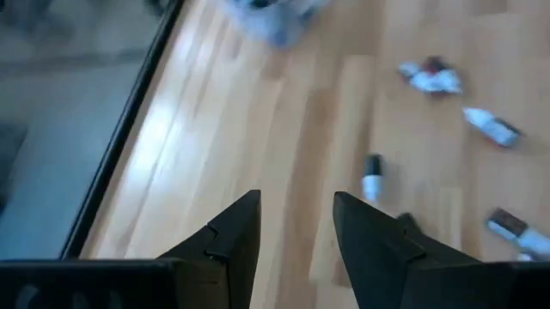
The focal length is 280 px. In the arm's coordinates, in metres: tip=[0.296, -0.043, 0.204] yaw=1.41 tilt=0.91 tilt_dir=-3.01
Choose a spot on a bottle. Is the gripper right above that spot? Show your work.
Bottle: at (495, 128)
Spot straight below the gripper: (358, 270)
Error right in the image: about 0.148 m
Error up in the image: about 0.118 m
Image right, in the arm's axes = (cos(yaw), sin(yaw)) = (cos(1.41), sin(1.41)) = (0.160, 0.987)
Image up, in the arm's axes = (-sin(yaw), cos(yaw)) = (-0.987, 0.160)
Move = error right * image right + error up * image up = 0.148 * (0.160, 0.987) + 0.118 * (-0.987, 0.160) = (-0.093, 0.165) m
Target = tip + move = (0.296, -0.043) + (-0.093, 0.165) = (0.203, 0.122) m
Distance to move = sqrt((-0.093)^2 + 0.165^2) = 0.189 m
Lined up (within 0.02 m)? 0.189 >= 0.02, so no
